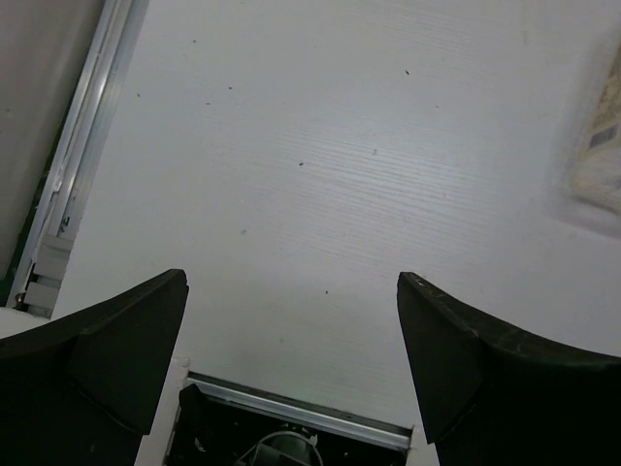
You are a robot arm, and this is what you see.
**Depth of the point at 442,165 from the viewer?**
It's 351 mm away.

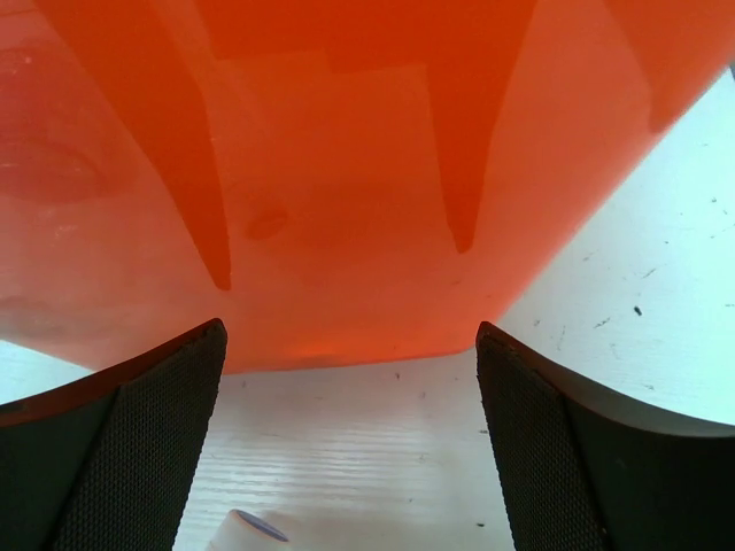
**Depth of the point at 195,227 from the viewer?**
It's 105 mm away.

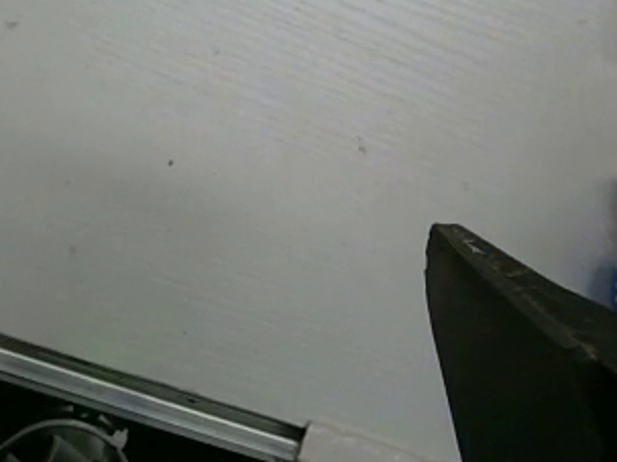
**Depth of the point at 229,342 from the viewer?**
It's 374 mm away.

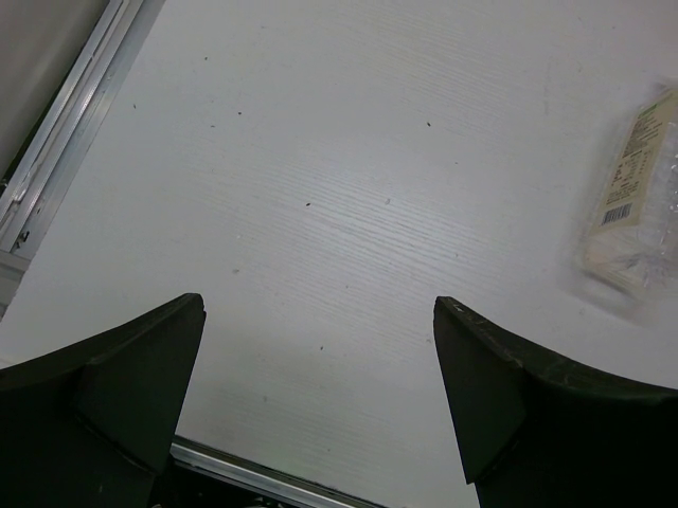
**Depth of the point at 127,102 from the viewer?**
It's 355 mm away.

